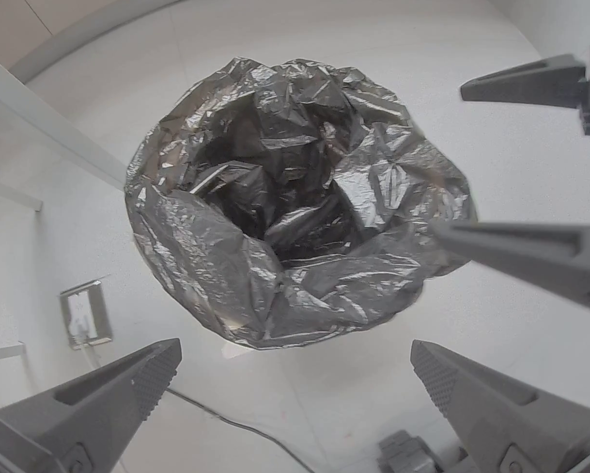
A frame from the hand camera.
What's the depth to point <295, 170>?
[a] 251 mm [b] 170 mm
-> a
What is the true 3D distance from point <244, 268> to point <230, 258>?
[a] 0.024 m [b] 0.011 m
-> b
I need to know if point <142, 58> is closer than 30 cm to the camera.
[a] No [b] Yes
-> a
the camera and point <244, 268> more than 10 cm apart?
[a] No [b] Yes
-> b
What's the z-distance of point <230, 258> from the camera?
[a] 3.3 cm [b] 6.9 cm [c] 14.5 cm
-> c
